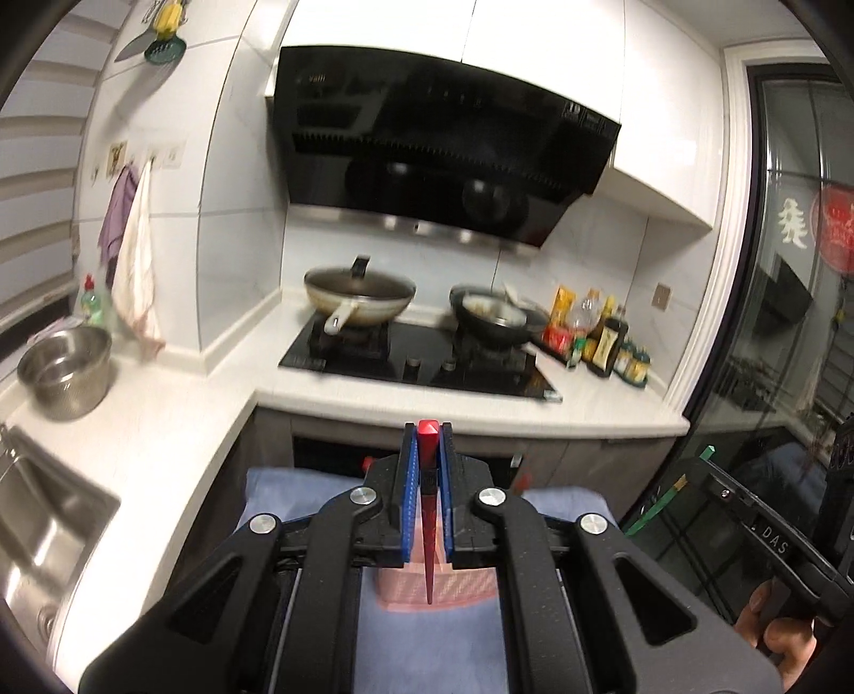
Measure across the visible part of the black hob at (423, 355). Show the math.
Physical span ≈ 72.3 cm
Endpoints: (295, 340), (538, 369)
Apparent span = sqrt((538 - 295)^2 + (369 - 340)^2) = 245 px
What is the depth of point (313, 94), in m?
0.589
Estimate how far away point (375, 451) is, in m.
0.752
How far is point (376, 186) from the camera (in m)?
0.918
